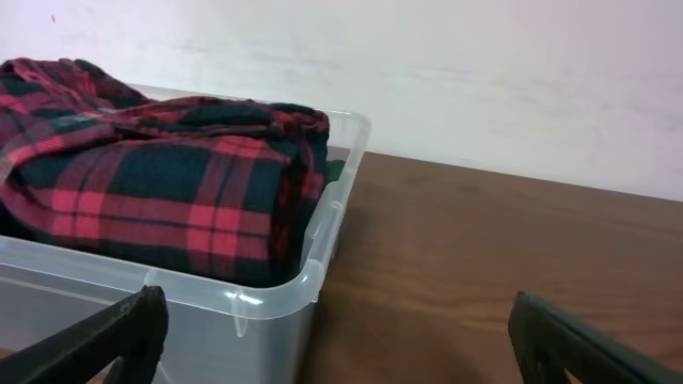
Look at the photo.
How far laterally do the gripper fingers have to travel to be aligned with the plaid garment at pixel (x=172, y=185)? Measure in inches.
3.9 inches to the left
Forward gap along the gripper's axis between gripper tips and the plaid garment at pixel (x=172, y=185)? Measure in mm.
117 millimetres
